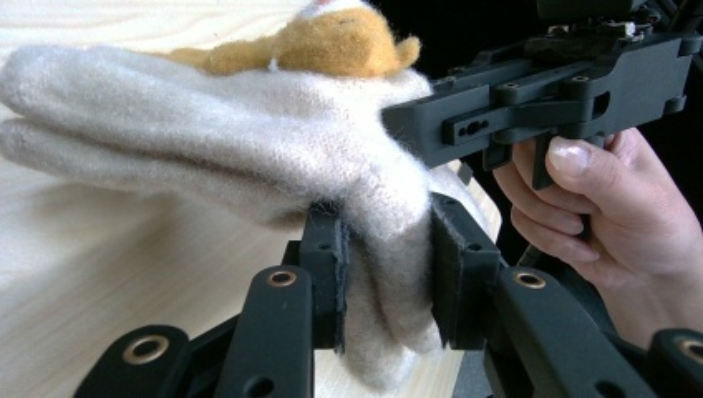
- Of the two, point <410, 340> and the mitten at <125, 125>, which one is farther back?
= mitten at <125, 125>
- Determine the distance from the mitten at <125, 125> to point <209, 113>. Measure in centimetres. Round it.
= 3
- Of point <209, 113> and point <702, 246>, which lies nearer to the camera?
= point <209, 113>
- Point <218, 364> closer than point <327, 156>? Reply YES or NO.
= YES
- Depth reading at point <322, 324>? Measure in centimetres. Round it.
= 8
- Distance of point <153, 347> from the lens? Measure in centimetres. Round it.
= 5
